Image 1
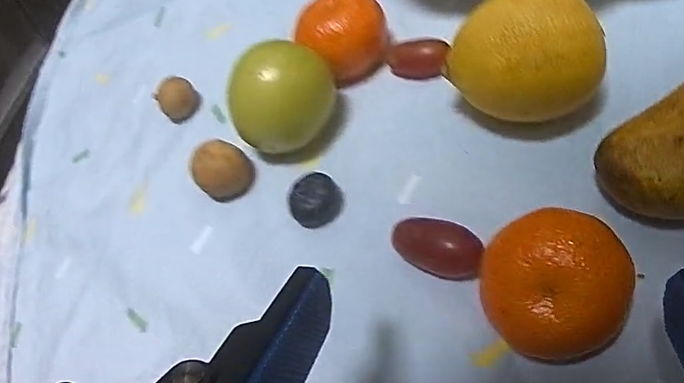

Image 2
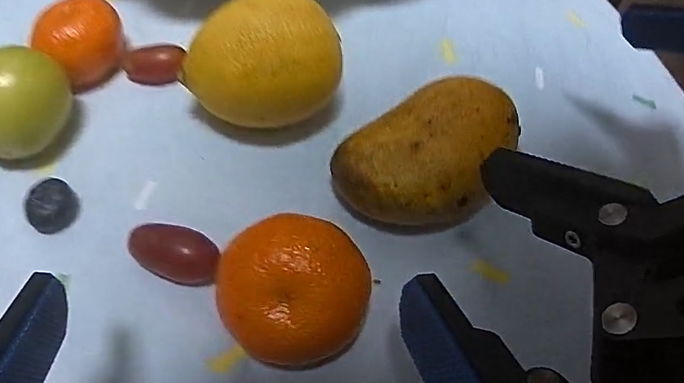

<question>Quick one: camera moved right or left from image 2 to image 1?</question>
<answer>left</answer>
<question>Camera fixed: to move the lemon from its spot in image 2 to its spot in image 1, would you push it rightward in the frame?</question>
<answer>yes</answer>
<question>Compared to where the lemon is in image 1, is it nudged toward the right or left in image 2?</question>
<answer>left</answer>
